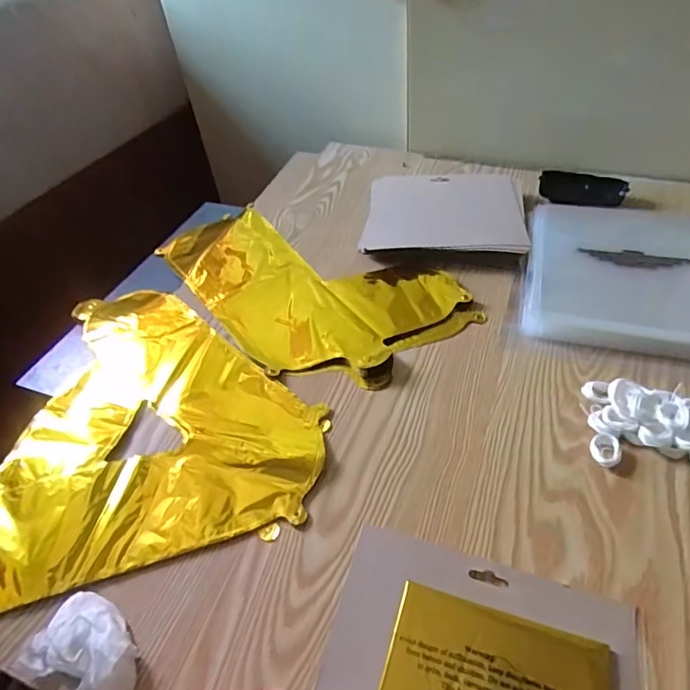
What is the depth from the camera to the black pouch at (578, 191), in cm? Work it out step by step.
Opposite edges: (538, 184), (626, 194)
Real size across the line of sight ~ 12.1 cm
Apparent size = sqrt((626 - 538)**2 + (194 - 184)**2) = 89 px
Focal length ~ 500 px
Depth = focal length * real size / apparent size = 500 * 12.1 / 89 = 68.0 cm
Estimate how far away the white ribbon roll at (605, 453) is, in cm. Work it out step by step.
Opposite edges: (605, 433), (605, 468)
Real size across the line of sight ~ 2.9 cm
Apparent size = 468 - 433 = 35 px
Depth = focal length * real size / apparent size = 500 * 2.9 / 35 = 41.4 cm
